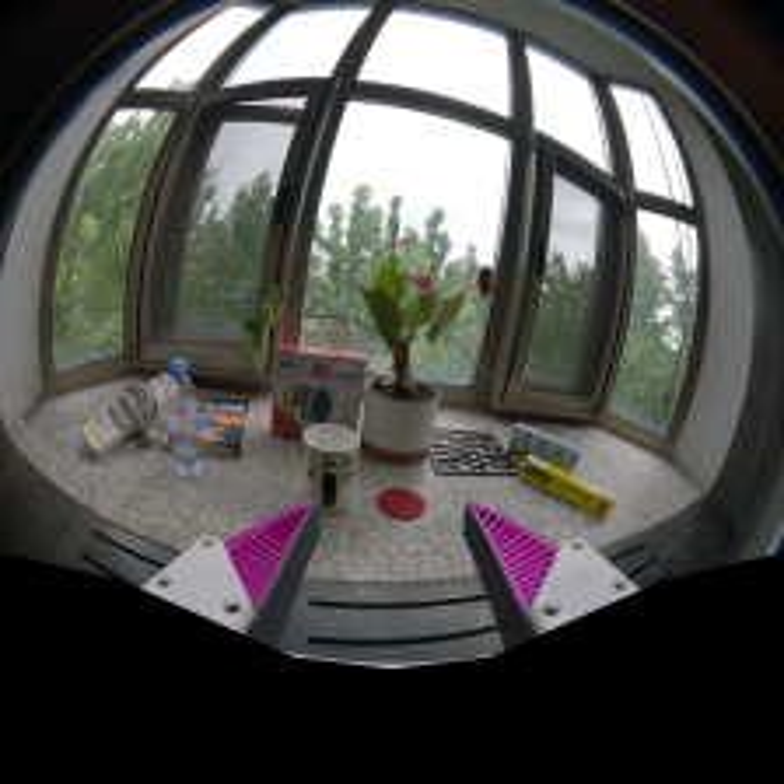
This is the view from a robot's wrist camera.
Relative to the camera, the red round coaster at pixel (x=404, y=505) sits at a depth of 52.9 centimetres.
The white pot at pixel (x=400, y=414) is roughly 14.4 centimetres across.
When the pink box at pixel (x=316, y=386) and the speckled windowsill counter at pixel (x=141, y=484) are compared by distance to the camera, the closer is the speckled windowsill counter.
